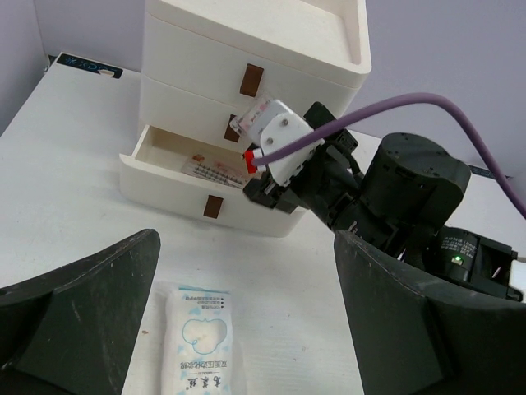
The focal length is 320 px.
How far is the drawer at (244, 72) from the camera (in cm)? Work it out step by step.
True size ≈ 7.2 cm
Endpoints: (232, 106), (251, 53)
Size in the image = √((251 − 232)² + (106 − 53)²) = 56 px
Depth = focal length × true size ÷ size in the image = 320 × 7.2 ÷ 56 = 41.1 cm
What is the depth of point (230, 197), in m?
0.441
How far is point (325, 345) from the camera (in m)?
0.431
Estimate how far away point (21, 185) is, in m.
0.430
